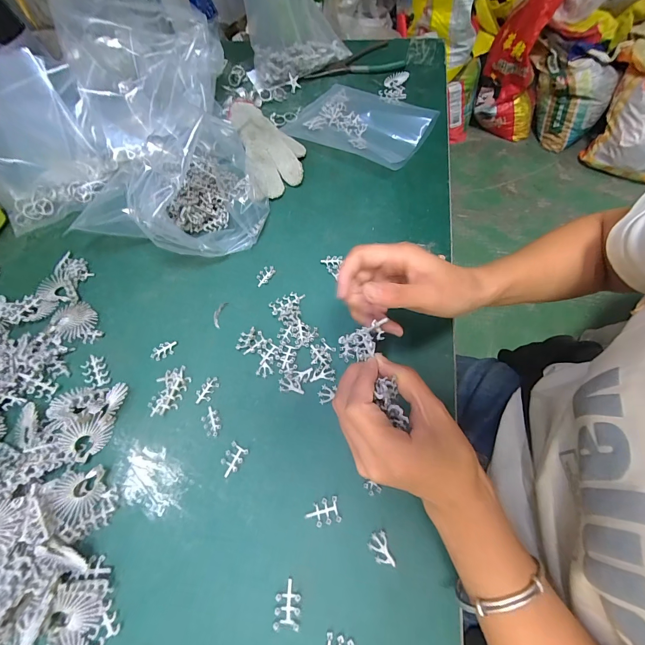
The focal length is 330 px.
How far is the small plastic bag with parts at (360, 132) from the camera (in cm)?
49.5
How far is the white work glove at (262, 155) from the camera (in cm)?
47.5
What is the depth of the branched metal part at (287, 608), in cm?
25.4
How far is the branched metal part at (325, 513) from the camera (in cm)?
27.8
